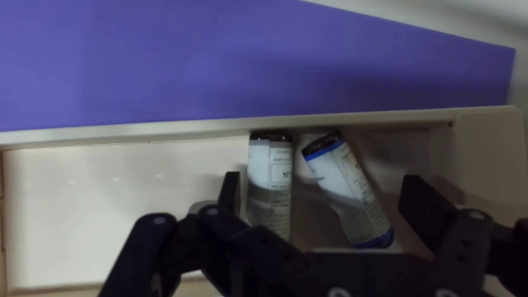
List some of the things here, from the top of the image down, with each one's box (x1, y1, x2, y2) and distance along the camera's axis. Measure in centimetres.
- purple board: [0, 0, 515, 131]; 17.3 cm
- white tray: [0, 106, 528, 296]; 17.0 cm
- white labeled bottle: [246, 132, 293, 240]; 15.2 cm
- white labeled bottle: [302, 132, 394, 248]; 15.2 cm

